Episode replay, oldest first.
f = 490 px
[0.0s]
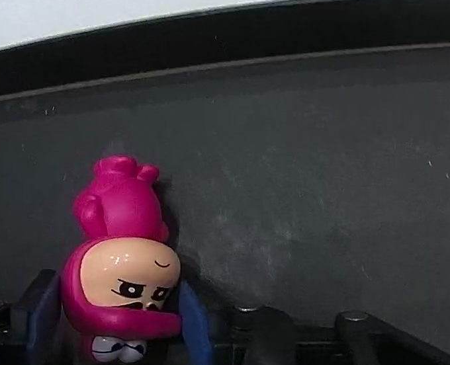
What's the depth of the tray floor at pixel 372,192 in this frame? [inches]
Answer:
~6.7 in
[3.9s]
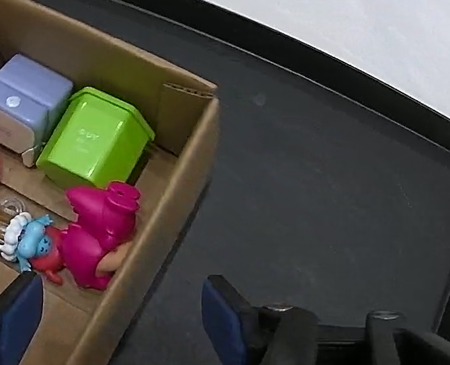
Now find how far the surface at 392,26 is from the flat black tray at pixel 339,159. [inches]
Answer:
~5.9 in
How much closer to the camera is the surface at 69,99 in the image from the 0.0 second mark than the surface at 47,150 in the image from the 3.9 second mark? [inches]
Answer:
2.5 in
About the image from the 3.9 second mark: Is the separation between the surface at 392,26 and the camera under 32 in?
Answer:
yes
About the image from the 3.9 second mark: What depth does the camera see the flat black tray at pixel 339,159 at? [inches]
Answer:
~13.9 in
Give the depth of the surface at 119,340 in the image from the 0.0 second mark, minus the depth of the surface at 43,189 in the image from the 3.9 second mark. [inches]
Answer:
-6.6 in
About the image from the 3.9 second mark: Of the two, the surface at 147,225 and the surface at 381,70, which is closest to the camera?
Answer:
the surface at 147,225
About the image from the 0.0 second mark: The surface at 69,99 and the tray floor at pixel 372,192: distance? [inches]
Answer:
~5.1 in
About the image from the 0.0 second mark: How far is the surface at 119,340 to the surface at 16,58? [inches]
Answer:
~4.8 in
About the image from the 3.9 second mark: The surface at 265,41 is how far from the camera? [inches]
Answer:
~13.8 in
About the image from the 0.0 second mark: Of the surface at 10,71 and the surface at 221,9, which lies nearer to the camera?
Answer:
the surface at 221,9
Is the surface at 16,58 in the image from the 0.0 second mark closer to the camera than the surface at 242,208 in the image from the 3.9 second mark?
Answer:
yes
